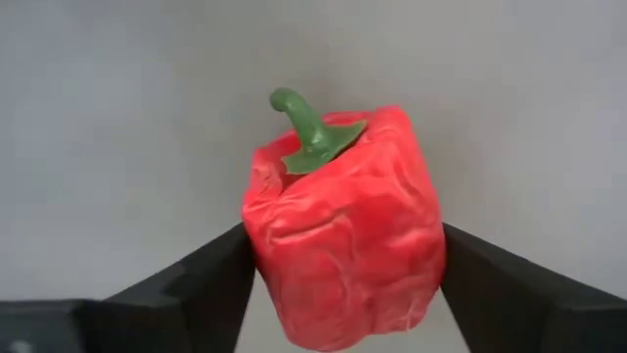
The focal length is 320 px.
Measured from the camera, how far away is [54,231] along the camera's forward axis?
15.0cm

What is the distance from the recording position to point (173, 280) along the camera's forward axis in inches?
2.55

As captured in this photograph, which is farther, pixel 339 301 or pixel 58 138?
pixel 58 138

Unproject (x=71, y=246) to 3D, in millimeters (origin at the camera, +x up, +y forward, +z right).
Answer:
(-33, 153, -119)

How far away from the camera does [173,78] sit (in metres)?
0.128

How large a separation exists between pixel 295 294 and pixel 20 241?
15.3 centimetres

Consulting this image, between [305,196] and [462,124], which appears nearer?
[305,196]

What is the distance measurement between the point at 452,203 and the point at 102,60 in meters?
0.161

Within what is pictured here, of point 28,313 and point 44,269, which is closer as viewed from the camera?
point 28,313

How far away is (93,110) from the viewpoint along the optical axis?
0.132 meters

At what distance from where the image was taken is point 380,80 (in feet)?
0.421

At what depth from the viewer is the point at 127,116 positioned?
0.133 metres

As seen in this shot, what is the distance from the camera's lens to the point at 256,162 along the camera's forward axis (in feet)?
0.311

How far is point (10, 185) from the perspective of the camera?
0.469 feet

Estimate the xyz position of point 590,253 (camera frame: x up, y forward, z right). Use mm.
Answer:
(-36, 153, 133)

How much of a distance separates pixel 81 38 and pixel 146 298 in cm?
11.9

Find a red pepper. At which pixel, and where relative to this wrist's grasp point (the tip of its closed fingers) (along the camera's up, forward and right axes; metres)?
[343,245], offset (0.002, -0.028, -0.003)

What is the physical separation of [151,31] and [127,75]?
20mm
